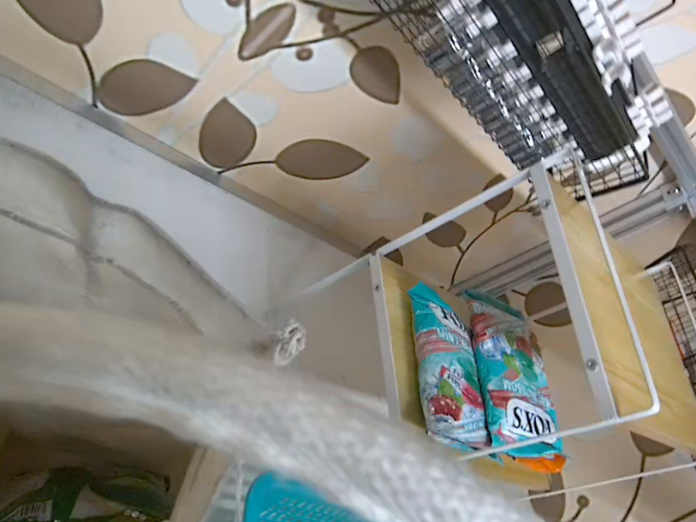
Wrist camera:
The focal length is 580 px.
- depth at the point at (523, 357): 0.608 m
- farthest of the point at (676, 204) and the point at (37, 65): the point at (676, 204)
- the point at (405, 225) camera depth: 0.873 m
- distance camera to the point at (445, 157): 0.756 m
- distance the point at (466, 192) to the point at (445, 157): 0.085 m
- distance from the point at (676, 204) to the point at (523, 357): 0.404 m
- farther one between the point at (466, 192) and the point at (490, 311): the point at (466, 192)
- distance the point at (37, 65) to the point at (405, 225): 0.514 m
